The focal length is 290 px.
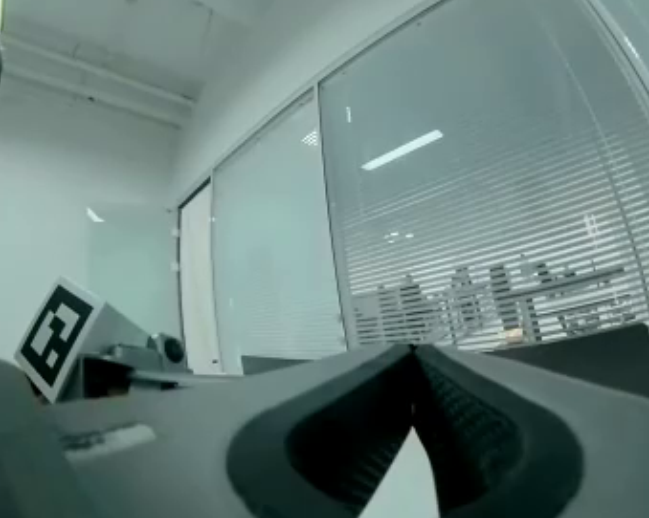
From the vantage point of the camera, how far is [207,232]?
7.029 feet

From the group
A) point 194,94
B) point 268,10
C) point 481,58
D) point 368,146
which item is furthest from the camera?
point 194,94

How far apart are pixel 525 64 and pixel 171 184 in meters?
2.889

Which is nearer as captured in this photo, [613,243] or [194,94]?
[613,243]

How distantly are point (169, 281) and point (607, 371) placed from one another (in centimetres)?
283.9

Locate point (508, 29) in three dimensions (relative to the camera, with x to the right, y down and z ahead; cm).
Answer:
(60.8, -81.2, 67.3)

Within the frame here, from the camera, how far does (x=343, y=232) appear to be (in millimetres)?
1199

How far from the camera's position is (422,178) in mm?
942

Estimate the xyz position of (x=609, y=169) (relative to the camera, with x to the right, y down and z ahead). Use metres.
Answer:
(0.753, -0.215, 0.503)

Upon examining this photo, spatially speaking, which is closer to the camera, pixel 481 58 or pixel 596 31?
pixel 596 31

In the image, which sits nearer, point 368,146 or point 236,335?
point 368,146

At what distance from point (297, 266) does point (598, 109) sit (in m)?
1.338

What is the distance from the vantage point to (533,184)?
672mm

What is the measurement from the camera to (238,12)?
1.750m

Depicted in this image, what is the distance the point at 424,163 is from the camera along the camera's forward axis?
0.935m

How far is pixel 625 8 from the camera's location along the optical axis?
12.94 inches

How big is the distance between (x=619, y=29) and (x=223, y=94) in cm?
249.8

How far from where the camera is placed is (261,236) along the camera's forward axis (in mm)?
1632

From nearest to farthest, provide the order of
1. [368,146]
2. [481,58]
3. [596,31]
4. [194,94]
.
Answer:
[596,31] < [481,58] < [368,146] < [194,94]

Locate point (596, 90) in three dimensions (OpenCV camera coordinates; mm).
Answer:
(765, -472, 495)

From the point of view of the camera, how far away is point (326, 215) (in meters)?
1.270

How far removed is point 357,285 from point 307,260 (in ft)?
1.003

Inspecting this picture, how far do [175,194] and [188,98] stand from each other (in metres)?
0.917
